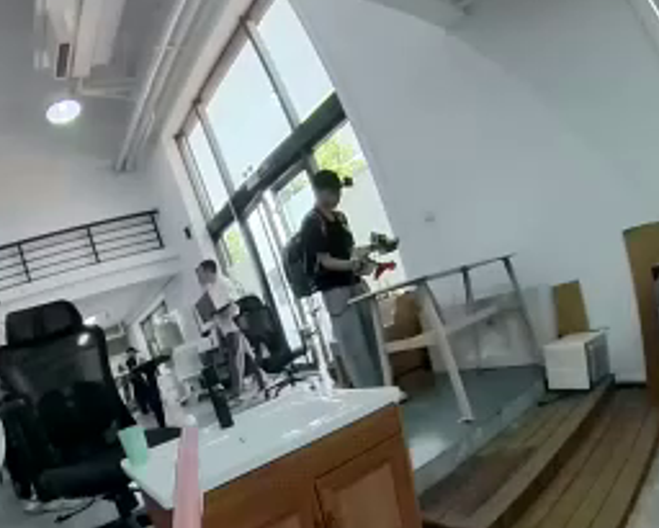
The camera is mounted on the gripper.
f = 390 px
further back: the spot at pixel (142, 279) or the spot at pixel (207, 493): the spot at pixel (142, 279)
range the spot at pixel (335, 318) to the spot at pixel (142, 279): 16.3 ft
depth to the spot at pixel (178, 75): 18.5 ft
